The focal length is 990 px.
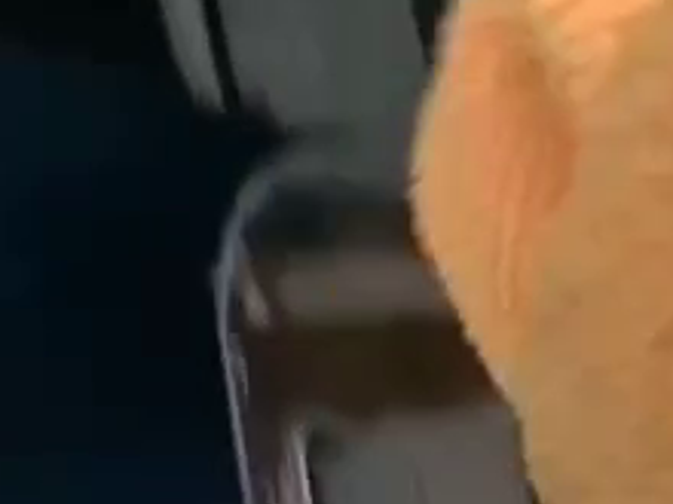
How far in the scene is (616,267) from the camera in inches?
2.42

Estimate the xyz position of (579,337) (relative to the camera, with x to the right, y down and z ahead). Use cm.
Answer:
(1.5, 0.5, 6.3)

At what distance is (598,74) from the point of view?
0.066 meters

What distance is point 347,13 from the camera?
1944 millimetres

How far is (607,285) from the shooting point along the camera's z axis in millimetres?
62

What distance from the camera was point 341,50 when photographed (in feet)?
6.462

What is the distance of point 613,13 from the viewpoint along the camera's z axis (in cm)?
6.7

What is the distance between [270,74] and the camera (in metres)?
2.186

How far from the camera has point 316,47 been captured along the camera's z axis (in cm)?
203.9

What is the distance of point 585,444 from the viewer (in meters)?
0.062

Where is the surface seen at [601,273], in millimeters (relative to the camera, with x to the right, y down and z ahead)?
(17, 1, 62)

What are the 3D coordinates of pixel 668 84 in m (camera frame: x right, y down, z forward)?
(0.021, -0.011, 0.061)
